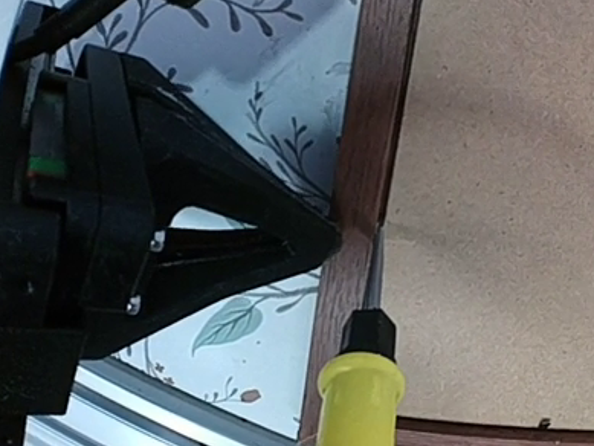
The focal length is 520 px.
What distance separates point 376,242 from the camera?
0.157 meters

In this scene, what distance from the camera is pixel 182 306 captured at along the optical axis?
0.137 meters

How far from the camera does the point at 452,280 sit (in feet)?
0.552

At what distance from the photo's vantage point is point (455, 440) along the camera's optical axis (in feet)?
0.590

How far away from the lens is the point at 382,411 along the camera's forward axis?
0.317 feet

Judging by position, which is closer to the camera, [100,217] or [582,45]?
[100,217]

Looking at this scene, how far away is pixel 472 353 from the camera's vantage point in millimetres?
175

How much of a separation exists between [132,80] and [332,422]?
0.085 m

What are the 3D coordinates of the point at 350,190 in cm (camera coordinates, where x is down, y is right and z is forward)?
(-1.0, 1.6, 15.9)

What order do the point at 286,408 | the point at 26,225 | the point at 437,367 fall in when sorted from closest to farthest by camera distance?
the point at 26,225 → the point at 437,367 → the point at 286,408

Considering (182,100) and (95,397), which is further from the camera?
(95,397)

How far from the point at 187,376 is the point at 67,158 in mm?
141

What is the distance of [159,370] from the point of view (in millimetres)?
201

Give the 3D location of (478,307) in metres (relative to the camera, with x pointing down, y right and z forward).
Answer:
(0.029, 0.062, 0.170)

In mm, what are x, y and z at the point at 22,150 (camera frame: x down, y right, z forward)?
(-12, -45, 77)

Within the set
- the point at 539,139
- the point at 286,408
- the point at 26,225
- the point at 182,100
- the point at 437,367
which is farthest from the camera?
the point at 286,408

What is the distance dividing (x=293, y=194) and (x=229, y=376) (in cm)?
9.2

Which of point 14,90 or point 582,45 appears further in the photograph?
point 582,45

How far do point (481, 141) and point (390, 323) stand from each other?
7.0 centimetres

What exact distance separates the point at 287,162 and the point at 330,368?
8.3 cm

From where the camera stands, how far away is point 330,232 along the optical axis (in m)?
0.152

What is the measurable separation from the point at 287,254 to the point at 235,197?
0.036 m

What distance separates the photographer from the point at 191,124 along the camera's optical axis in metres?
0.114
